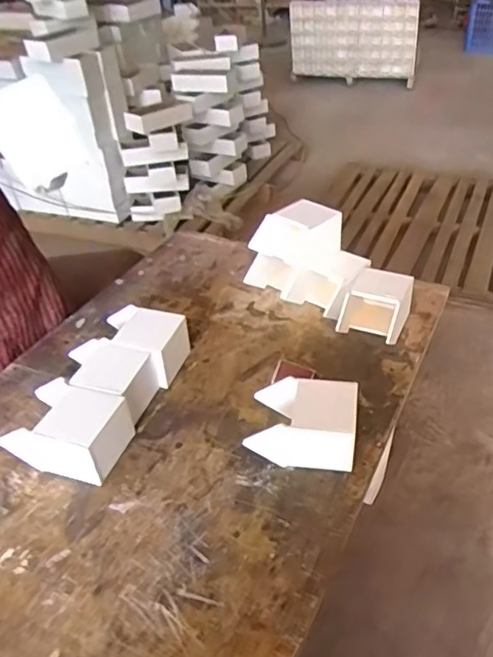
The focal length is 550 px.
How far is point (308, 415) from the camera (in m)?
0.748
